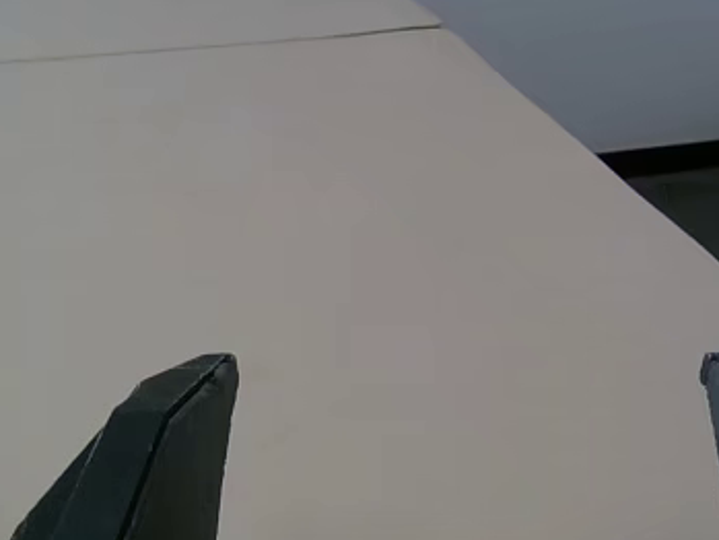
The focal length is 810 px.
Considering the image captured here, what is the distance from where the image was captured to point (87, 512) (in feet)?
0.264

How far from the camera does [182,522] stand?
96 mm

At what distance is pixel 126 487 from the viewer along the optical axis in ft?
0.273

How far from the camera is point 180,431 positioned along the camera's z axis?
0.097 m
